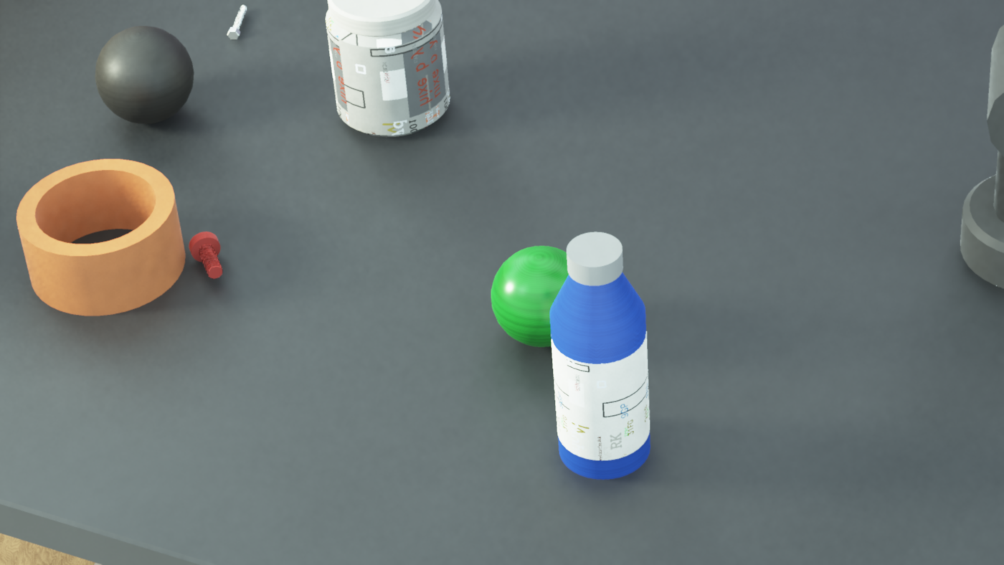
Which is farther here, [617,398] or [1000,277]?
[1000,277]

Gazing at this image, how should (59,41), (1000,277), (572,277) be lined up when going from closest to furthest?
(572,277) < (1000,277) < (59,41)

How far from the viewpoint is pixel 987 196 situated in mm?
1523

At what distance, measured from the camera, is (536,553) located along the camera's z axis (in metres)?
1.36

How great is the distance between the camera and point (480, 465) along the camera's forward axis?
55.81 inches

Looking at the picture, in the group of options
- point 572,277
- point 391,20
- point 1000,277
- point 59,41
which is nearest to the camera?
point 572,277

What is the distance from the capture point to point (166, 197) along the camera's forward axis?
155.4cm

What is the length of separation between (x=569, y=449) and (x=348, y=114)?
0.37 metres

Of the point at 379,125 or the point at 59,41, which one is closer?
the point at 379,125

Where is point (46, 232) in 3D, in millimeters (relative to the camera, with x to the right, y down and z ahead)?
(-290, -32, 1576)

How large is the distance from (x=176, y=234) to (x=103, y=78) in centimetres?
16.5

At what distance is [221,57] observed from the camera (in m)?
1.76

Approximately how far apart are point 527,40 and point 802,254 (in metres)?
0.31

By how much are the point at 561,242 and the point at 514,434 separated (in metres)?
0.18

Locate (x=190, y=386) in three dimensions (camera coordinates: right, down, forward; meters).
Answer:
(-0.187, 0.062, 1.487)

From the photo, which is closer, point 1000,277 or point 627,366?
point 627,366

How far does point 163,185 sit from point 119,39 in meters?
0.15

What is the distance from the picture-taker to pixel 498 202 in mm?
1607

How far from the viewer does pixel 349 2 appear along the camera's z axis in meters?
1.62

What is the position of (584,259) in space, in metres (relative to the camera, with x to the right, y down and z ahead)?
(0.044, -0.012, 1.323)

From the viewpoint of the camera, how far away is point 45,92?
173.8 cm

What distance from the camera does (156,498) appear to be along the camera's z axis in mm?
1414
